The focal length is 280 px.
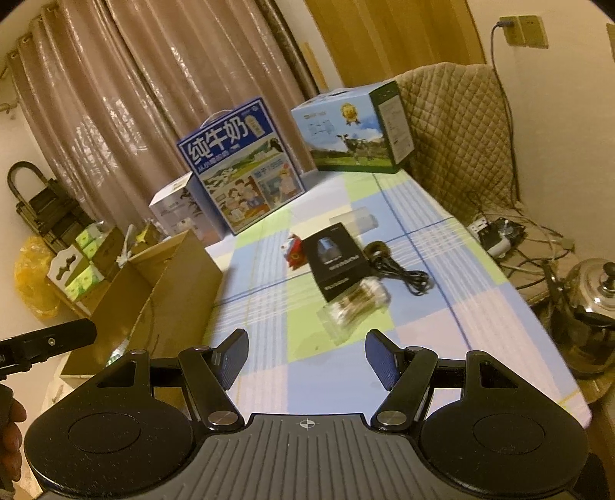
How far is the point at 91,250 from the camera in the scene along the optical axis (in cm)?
135.0

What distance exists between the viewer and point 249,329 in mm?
454

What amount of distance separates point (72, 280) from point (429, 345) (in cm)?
153.6

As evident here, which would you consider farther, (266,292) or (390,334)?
(266,292)

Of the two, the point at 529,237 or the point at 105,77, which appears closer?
the point at 529,237

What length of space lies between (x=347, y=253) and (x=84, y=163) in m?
2.045

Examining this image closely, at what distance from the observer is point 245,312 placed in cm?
48.9

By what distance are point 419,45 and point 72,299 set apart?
181.4 centimetres

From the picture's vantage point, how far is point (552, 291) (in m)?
0.455

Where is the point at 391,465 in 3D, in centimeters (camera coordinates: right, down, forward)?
(1.5, 3.7, 4.2)

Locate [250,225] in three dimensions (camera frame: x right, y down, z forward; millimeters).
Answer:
(-147, -104, 729)

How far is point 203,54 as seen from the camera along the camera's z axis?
1.225m

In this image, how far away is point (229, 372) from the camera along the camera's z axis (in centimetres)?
9.7

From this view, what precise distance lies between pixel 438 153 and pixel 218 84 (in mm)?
1294

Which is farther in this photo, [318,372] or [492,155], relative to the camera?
[492,155]

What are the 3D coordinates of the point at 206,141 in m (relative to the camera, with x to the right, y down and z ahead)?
(-0.230, -0.285, 0.586)

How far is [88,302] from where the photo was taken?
118.2 cm

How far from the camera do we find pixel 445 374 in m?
0.078

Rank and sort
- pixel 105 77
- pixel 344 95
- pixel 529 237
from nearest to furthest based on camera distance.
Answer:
pixel 344 95
pixel 529 237
pixel 105 77

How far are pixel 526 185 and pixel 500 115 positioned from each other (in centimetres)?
26.0

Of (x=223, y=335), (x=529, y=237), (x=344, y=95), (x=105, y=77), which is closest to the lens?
(x=223, y=335)

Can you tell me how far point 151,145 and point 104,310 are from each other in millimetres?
1430

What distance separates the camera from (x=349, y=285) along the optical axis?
409 mm
